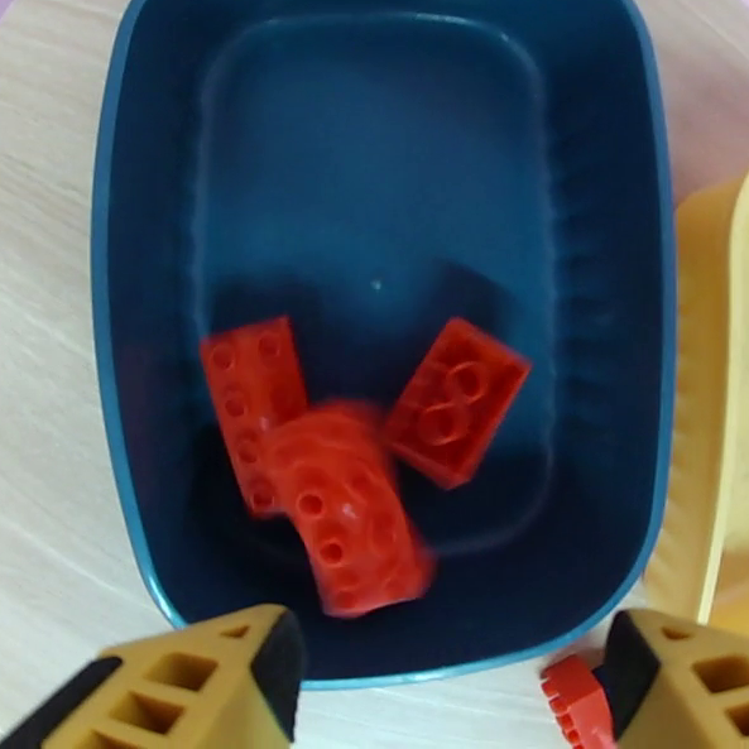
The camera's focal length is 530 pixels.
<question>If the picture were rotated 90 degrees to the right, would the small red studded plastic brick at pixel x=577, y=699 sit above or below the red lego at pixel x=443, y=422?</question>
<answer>below</answer>
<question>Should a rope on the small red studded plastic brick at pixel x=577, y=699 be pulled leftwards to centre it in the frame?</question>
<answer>yes</answer>
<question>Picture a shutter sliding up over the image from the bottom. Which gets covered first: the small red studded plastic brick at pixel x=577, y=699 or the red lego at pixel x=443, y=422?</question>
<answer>the small red studded plastic brick</answer>
